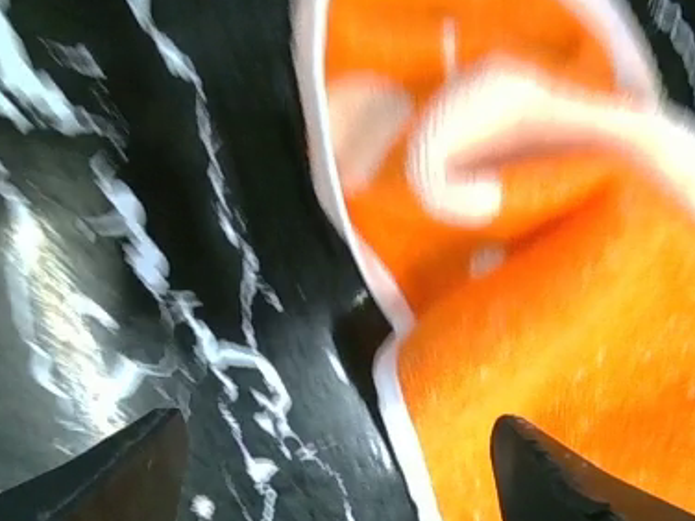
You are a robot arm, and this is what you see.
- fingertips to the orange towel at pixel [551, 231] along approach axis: 5.4 cm
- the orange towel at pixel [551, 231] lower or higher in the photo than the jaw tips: Higher
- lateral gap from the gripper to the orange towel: Right: 5.2 cm
